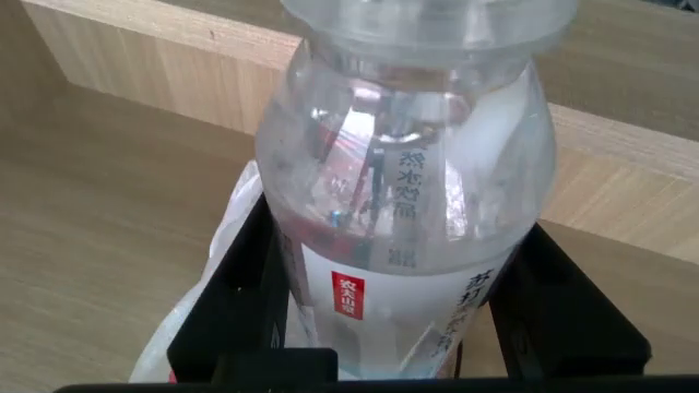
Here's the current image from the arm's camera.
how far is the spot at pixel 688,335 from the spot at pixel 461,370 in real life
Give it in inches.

9.8 in.

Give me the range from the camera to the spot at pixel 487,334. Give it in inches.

13.6 in.

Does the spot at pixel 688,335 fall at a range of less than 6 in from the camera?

No.

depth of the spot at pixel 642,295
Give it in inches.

15.1 in.

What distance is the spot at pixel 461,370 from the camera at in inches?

12.8 in.

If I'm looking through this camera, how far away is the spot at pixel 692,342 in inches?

14.1 in.

